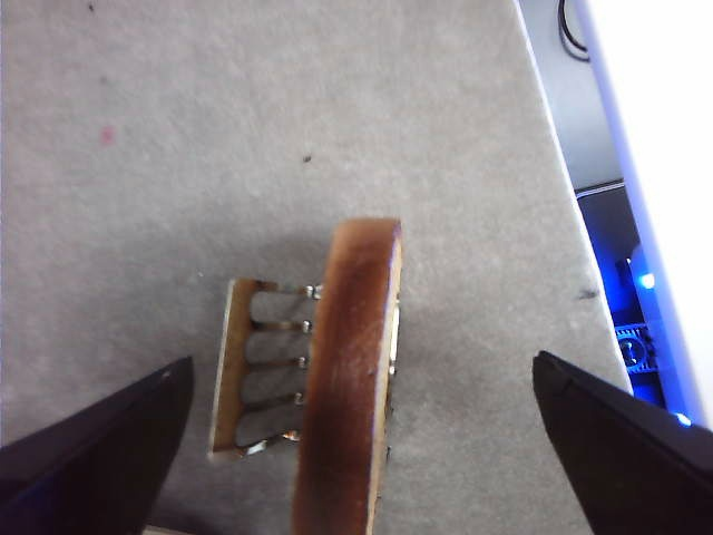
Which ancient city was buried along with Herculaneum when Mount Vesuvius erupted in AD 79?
Pompeii was buried by the eruption of Mount Vesuvius.
Determine whether the brown crust at (357, 279) is positioned at a distance of less than 0.3 meters from the camera. Yes or no?
yes
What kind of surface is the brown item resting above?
A grey, mottled tabletop
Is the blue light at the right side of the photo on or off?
The blue light is on and glowing.
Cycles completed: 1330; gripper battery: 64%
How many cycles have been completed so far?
1330 cycles have been completed.
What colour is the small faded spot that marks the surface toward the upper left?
The small faded spot is a pinkish red.
what depth is the rack at (240, 368) at
In m, please.
0.228 meters
